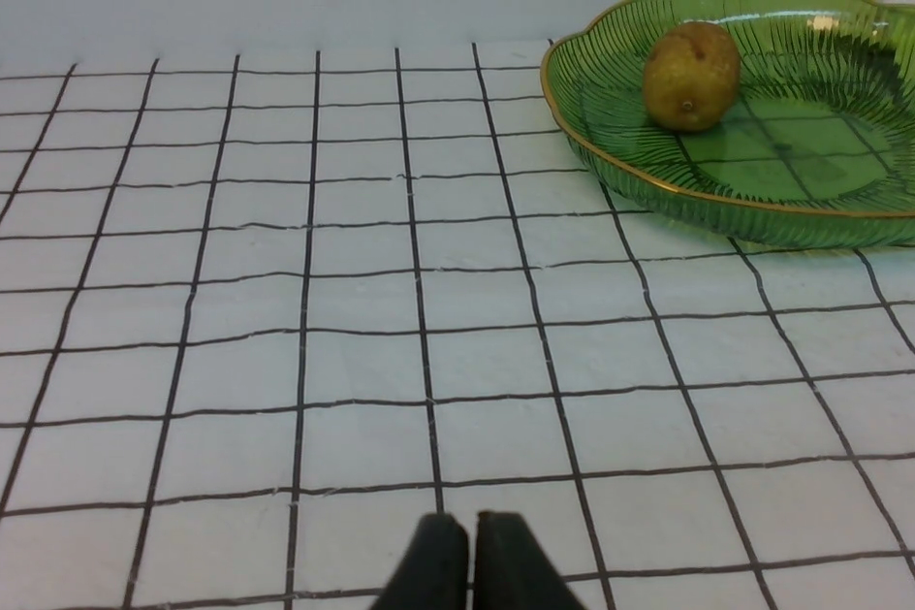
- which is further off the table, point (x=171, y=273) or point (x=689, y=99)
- point (x=689, y=99)
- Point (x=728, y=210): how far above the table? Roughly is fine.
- approximately 3 cm
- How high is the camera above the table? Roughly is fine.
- approximately 23 cm
